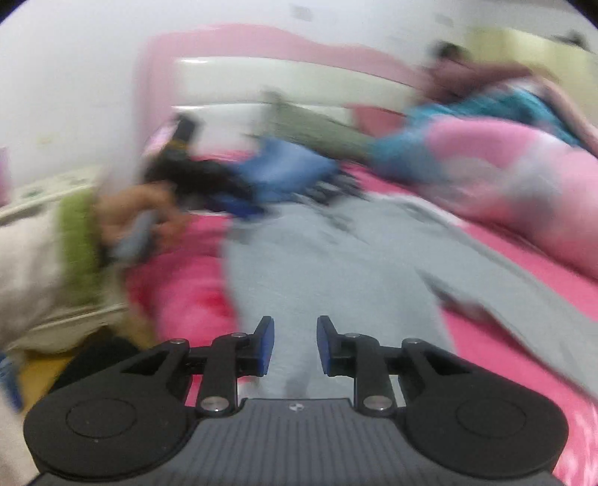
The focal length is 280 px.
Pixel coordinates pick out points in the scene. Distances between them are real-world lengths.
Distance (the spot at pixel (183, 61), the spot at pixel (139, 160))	16.3 in
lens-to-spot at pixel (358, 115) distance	43.9 in
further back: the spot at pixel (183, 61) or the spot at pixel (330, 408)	the spot at pixel (183, 61)
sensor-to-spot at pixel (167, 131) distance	12.0 in
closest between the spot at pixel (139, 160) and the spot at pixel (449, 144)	the spot at pixel (449, 144)
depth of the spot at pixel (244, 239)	15.6 in
